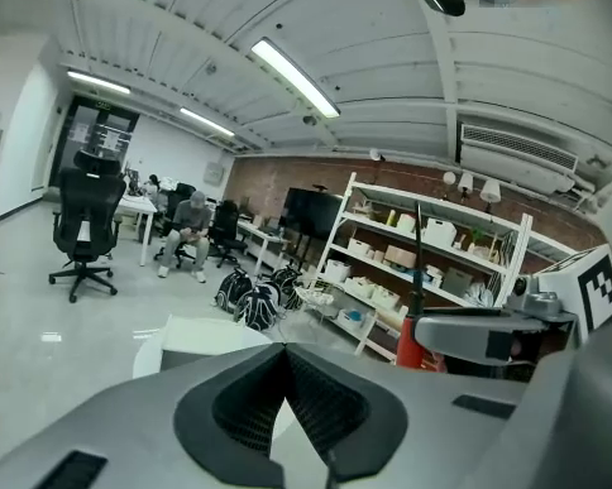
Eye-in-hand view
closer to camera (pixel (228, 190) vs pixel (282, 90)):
Pixel (282, 90).
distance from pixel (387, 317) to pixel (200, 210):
2.3 m.
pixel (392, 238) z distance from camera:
2.5 m.
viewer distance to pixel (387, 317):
1.5 m.
